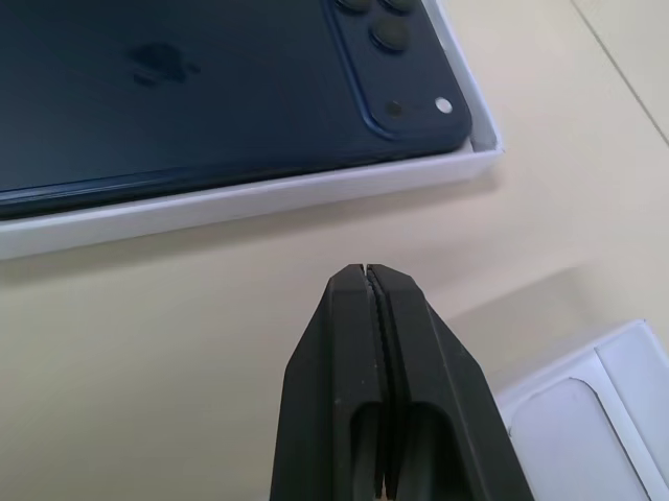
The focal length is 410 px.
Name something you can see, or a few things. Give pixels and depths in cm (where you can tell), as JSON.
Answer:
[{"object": "phone", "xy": [188, 84]}, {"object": "white box", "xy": [241, 193], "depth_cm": 12.1}]

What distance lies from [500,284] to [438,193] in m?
0.041

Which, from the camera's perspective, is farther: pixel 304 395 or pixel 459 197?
pixel 459 197

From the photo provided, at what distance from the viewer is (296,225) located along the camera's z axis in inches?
5.06

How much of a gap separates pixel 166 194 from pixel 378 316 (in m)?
0.072

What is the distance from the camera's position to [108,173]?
0.107m

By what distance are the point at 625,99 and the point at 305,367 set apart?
24.8cm

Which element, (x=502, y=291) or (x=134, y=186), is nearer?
(x=134, y=186)

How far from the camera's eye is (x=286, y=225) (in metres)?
0.128

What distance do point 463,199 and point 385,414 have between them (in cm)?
11.9

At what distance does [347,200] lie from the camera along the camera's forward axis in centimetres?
14.5

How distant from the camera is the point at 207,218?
0.121 meters

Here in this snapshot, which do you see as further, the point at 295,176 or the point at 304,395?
the point at 295,176

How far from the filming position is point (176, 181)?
0.113 metres

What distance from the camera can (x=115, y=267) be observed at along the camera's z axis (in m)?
0.117

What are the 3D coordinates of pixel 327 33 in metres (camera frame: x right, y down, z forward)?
(-0.001, -0.076, 0.145)

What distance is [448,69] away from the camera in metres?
0.158

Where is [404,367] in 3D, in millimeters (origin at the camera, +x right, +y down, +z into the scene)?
(11, 18, 62)
